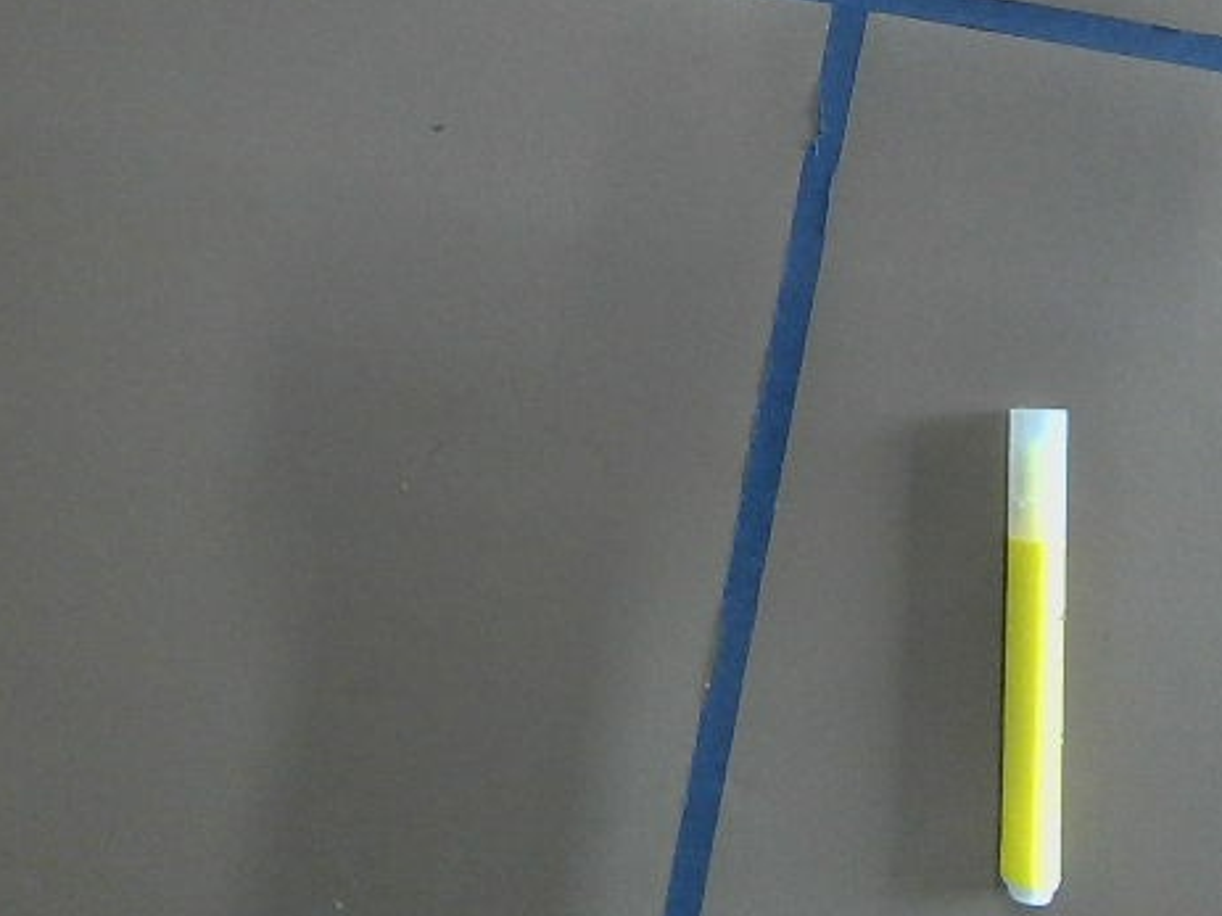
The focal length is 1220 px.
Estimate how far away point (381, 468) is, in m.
0.348
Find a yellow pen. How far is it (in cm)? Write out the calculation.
Position in the image: (1035, 574)
Edges: (1029, 904), (1038, 410)
Size in pixels = √((1038 − 1029)² + (904 − 410)²) = 494 px
Real size ≈ 13.3 cm
Depth = focal length × real size ÷ size in pixels = 1220 × 13.3 ÷ 494 = 32.8 cm
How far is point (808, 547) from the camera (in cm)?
34.6
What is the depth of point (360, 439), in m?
0.349
